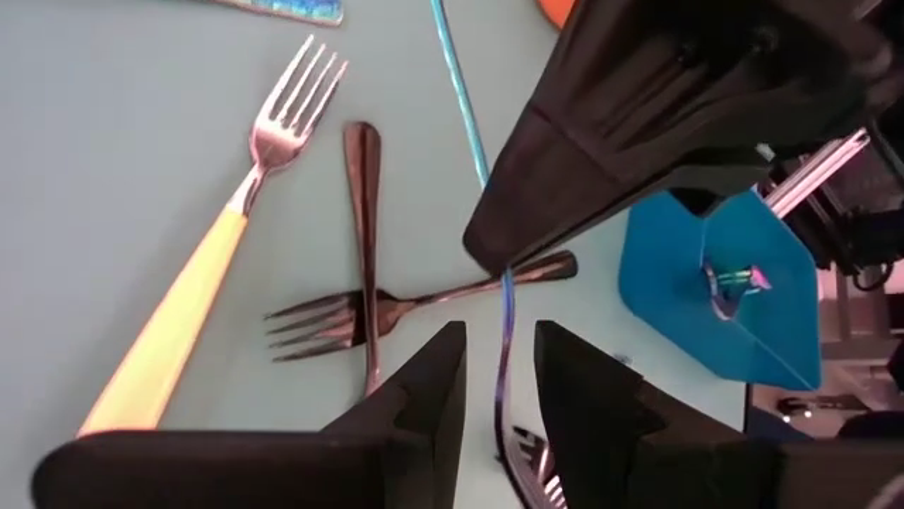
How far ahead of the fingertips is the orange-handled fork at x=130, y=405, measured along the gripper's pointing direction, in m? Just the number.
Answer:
0.028
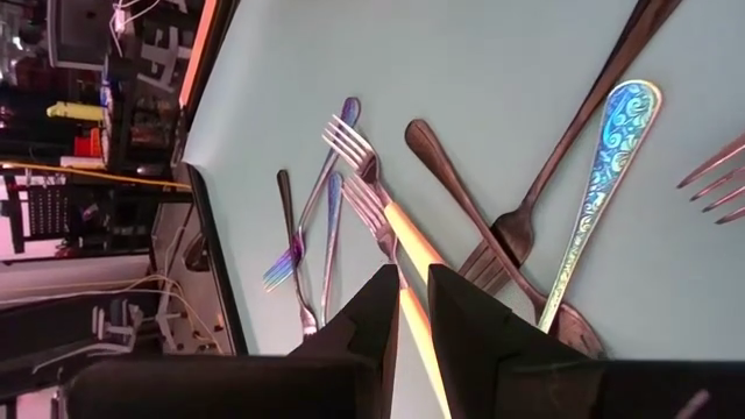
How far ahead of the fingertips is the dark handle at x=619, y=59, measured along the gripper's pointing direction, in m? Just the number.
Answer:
0.077
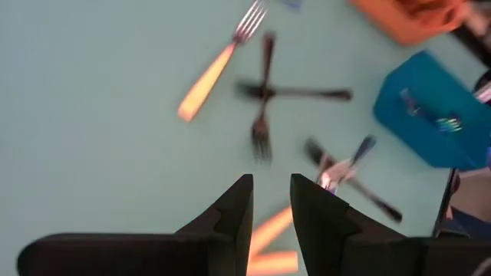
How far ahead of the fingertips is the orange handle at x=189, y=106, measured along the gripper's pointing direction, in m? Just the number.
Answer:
0.192
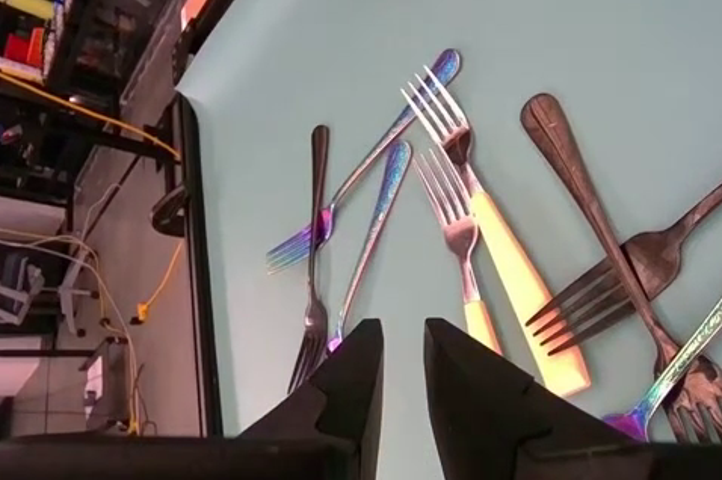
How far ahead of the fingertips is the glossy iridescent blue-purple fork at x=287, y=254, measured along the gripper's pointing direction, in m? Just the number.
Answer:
0.275
